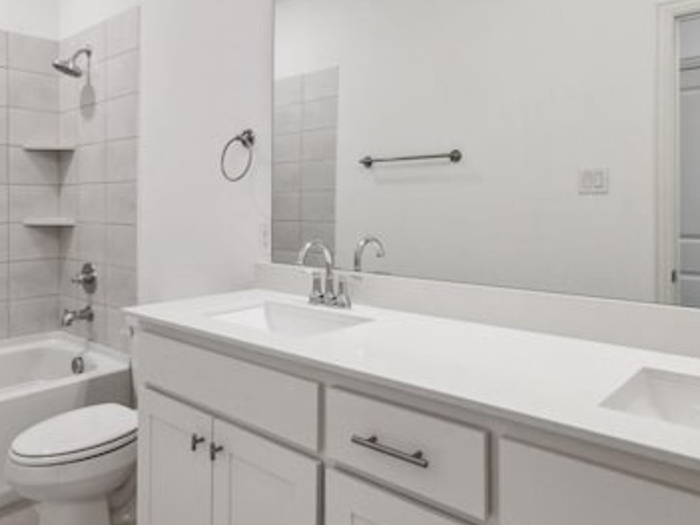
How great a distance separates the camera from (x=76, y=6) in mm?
2648

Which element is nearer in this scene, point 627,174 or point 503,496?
point 503,496

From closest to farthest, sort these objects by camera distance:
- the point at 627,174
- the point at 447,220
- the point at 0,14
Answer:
the point at 627,174 → the point at 447,220 → the point at 0,14

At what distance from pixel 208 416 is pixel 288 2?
1.33m

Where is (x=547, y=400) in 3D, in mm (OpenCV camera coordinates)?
(293, 204, 933)

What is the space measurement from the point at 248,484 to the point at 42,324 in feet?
6.91

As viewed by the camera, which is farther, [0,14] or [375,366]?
[0,14]

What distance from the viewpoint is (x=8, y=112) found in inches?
103

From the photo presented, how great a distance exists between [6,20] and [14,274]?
1.30 meters

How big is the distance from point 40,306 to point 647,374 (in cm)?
274

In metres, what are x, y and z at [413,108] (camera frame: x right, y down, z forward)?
(0.17, -0.45, 1.61)

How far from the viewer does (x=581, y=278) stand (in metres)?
1.38

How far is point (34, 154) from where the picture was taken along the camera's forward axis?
8.94ft

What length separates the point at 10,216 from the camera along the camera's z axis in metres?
2.66

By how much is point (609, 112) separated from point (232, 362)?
102 centimetres

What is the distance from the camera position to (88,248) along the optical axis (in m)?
2.68

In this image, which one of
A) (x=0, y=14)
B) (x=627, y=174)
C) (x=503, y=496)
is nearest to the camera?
(x=503, y=496)

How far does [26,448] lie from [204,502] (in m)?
0.77

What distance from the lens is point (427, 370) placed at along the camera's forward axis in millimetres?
1057

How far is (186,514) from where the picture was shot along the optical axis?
1.43 meters

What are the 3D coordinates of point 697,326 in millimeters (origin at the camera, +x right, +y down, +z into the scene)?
(671, 116, 1229)

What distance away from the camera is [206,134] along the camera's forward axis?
6.91ft

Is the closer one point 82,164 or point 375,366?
point 375,366
